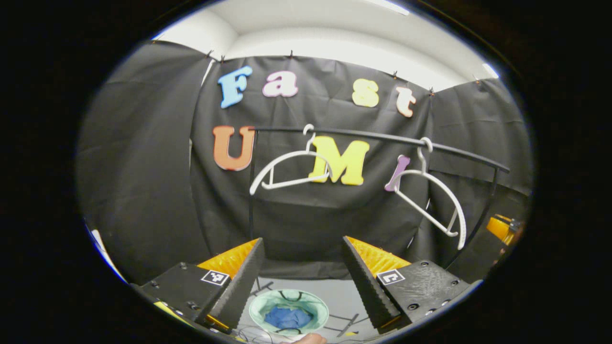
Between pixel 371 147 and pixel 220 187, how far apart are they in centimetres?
94.4

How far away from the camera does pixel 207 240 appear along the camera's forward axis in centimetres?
81.2

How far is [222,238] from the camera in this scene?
3.032 ft

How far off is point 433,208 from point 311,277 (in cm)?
117.6

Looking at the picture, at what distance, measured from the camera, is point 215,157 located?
78.2 centimetres

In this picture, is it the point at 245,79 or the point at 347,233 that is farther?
the point at 347,233

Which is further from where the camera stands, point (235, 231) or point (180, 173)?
point (235, 231)

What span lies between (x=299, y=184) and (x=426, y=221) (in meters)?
1.008

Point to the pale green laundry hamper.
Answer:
(313, 302)

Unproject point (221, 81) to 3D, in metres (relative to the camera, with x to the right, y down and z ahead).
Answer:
(-0.499, -0.625, 0.651)

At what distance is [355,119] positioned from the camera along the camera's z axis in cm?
79.4

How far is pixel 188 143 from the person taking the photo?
0.637 m

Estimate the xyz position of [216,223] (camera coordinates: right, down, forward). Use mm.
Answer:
(-620, 394, 899)

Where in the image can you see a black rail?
(382,137)

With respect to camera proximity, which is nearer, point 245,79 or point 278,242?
point 245,79

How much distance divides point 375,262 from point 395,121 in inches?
38.25

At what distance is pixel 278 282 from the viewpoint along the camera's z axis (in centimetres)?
100.7

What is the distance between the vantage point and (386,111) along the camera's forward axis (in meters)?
0.793

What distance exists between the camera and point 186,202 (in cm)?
63.7
